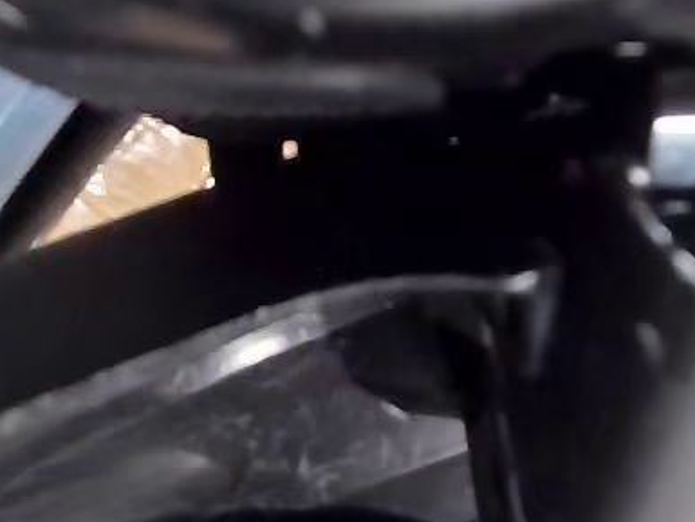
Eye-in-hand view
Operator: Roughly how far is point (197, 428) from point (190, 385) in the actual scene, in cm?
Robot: Approximately 0.7 cm.
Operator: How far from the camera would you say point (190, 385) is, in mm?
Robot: Close to 64 mm.
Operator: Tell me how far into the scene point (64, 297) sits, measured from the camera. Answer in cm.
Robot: Around 6.6 cm.
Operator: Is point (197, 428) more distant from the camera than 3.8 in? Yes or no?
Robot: no
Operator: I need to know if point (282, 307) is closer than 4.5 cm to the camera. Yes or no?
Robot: no
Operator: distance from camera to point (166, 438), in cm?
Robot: I'd say 6.8 cm.
